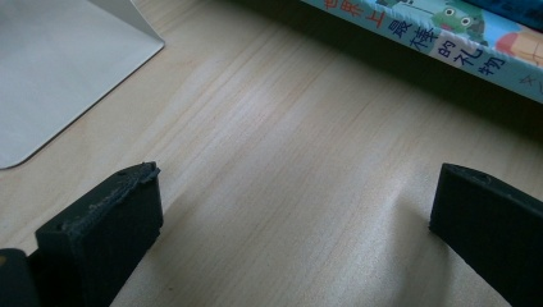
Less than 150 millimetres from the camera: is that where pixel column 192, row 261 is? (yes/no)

Yes.

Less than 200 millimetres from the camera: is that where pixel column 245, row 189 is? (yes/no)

Yes.

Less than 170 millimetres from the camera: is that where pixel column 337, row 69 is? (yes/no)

Yes.

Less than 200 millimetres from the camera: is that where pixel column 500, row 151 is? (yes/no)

Yes.

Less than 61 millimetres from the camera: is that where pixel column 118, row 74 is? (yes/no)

No.

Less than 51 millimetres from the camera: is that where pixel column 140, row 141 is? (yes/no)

No.

